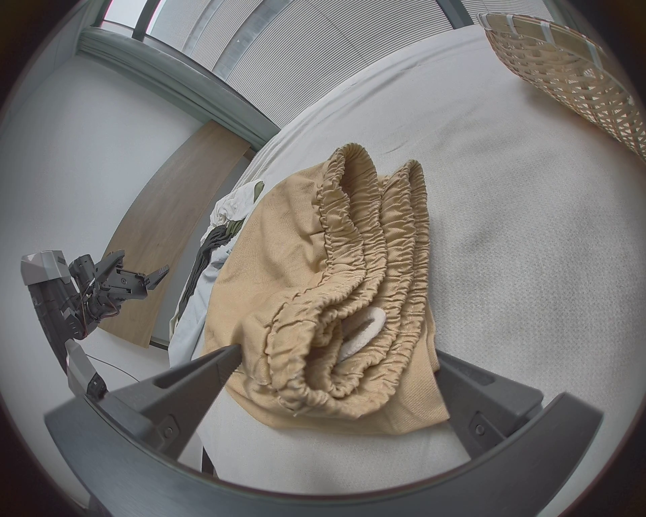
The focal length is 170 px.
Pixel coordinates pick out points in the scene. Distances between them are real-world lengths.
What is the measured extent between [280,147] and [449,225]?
625 mm

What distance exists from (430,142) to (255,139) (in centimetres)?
139.8

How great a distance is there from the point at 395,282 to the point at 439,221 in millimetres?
55

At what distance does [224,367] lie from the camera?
0.229ft

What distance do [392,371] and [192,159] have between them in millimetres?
1354

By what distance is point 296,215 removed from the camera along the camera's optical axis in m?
0.146

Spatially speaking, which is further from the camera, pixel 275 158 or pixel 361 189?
pixel 275 158

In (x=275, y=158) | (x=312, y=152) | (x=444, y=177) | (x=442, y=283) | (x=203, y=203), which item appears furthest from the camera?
(x=203, y=203)

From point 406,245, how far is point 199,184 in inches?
48.07

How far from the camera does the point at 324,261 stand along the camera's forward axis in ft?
0.376

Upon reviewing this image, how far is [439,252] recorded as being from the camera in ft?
0.296

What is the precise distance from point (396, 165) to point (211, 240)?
1.688ft

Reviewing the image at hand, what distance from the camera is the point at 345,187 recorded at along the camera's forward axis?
0.105 metres

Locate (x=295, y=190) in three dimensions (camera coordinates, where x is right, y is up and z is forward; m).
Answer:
(-0.025, 0.064, 0.153)

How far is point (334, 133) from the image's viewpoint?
28.9 centimetres

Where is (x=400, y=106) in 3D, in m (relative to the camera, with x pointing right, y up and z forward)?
(0.111, 0.214, 0.183)

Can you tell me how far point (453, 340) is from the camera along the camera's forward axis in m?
0.068

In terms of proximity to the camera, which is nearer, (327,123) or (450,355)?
(450,355)

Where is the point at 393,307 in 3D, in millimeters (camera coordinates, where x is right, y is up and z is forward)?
(33, -22, 76)

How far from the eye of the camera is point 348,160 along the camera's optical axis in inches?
3.92

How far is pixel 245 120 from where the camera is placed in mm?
961

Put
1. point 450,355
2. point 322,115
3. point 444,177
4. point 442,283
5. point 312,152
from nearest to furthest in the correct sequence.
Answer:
point 450,355
point 442,283
point 444,177
point 312,152
point 322,115

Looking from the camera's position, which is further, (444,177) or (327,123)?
(327,123)
